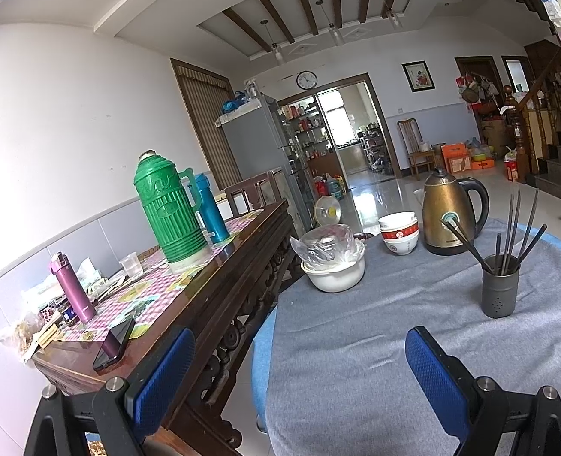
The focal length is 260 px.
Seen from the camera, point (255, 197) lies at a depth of 72.6 in.
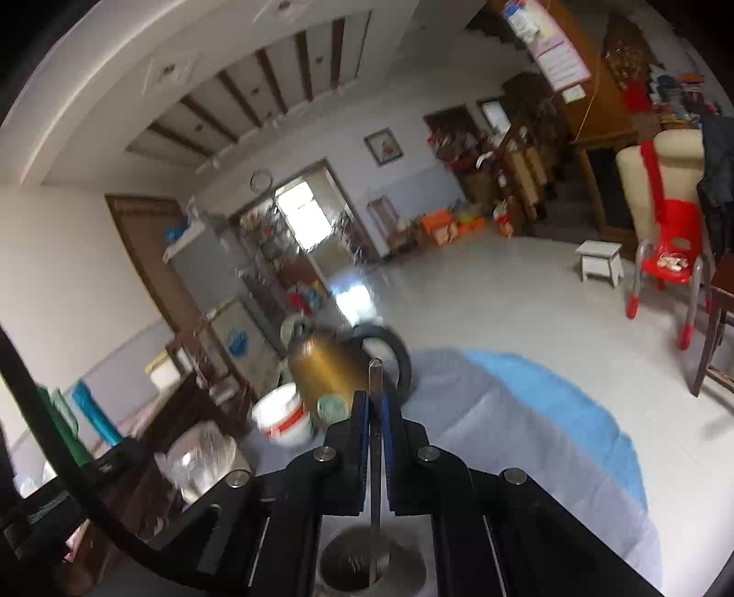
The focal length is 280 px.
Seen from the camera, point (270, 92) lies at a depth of 88.3 in.
